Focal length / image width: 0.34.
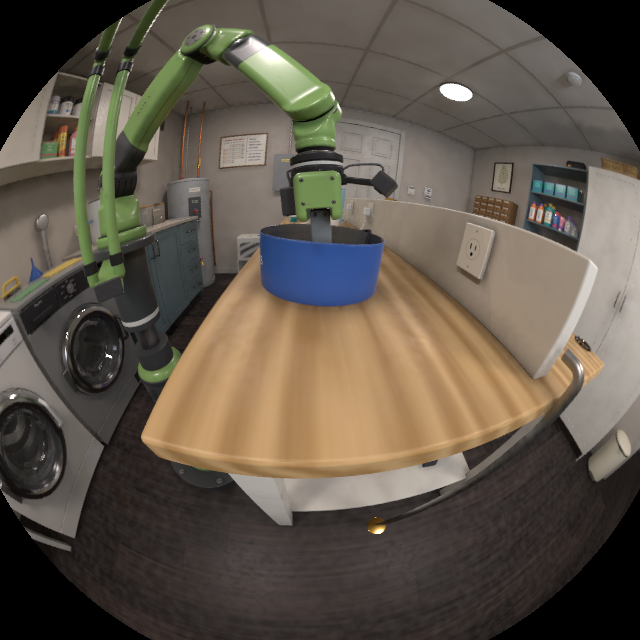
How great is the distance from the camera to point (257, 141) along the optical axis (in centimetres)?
187.7

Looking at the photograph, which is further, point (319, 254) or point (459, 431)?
point (319, 254)

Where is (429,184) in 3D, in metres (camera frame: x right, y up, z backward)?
(1.448, 1.792, -2.241)

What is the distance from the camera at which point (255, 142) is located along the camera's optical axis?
188.1 cm

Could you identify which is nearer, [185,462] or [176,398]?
[185,462]

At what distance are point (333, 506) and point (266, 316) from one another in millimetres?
666

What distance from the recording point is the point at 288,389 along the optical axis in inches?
6.53

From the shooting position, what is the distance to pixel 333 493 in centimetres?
56.0

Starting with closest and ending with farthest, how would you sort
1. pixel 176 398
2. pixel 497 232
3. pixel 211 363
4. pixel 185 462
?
pixel 185 462 → pixel 176 398 → pixel 211 363 → pixel 497 232

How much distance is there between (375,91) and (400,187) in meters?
1.28

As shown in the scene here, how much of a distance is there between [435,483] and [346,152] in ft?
9.69

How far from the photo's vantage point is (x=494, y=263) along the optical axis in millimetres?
250

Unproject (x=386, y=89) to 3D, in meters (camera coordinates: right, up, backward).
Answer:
(0.621, 2.153, -1.139)

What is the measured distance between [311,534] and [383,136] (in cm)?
342.5

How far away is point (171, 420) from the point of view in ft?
0.40

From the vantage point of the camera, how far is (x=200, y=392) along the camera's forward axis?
0.15m

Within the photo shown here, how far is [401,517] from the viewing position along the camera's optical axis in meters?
0.43

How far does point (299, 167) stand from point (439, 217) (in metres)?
0.34

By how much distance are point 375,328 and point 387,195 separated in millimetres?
157

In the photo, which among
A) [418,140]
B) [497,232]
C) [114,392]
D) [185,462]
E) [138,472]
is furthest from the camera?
[418,140]

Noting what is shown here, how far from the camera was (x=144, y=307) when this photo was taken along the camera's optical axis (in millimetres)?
392

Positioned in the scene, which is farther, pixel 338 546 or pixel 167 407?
pixel 338 546

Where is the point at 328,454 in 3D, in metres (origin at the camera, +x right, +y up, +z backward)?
(0.005, -0.086, -0.121)
